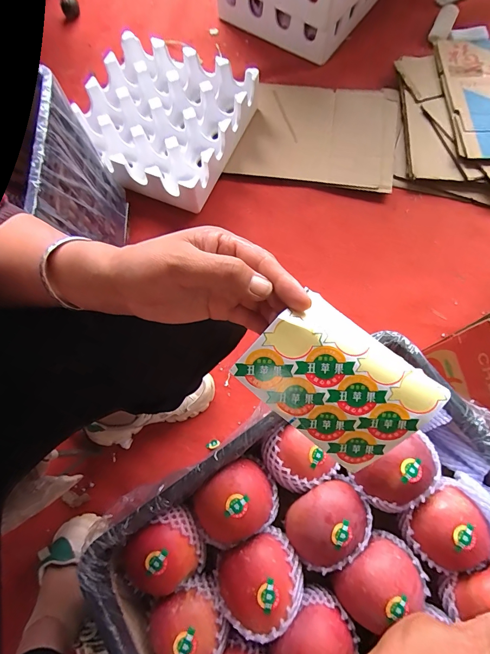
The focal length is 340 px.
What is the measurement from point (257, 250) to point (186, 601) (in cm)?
40.3

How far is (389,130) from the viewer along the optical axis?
992mm

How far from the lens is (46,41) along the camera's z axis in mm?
1279

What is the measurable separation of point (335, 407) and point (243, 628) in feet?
1.07

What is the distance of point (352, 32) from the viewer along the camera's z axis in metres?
1.18

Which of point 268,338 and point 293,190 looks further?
point 293,190

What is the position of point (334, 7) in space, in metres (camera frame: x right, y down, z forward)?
(0.267, -0.957, 1.007)

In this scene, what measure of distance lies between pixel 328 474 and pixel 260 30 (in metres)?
1.48

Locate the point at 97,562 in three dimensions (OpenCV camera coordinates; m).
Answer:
(-0.168, 0.267, 0.382)

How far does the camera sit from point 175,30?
1263 mm

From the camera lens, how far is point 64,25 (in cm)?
127.6

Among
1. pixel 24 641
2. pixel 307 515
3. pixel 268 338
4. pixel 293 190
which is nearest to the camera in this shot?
pixel 268 338

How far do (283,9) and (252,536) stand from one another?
148.9cm

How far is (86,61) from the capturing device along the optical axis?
1.26 m

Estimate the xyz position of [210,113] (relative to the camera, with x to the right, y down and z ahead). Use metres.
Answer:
(-0.102, -0.629, 0.992)

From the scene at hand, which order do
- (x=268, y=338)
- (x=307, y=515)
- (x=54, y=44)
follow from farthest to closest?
(x=54, y=44), (x=307, y=515), (x=268, y=338)

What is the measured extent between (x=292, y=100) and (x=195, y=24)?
0.56 m

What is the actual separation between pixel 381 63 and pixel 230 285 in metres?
1.39

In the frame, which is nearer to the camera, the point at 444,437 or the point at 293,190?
the point at 444,437

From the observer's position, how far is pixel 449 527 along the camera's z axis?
0.38 metres

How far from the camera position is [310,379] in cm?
21.2

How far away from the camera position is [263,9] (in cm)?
115.7

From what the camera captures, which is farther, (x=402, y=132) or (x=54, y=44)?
(x=54, y=44)
